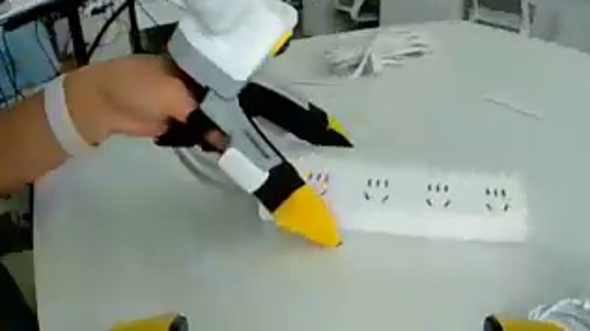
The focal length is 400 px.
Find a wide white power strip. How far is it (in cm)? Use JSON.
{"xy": [376, 197], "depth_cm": 29.0}
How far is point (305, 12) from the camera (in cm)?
403.7
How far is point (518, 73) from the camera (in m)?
0.659
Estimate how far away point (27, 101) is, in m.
0.258
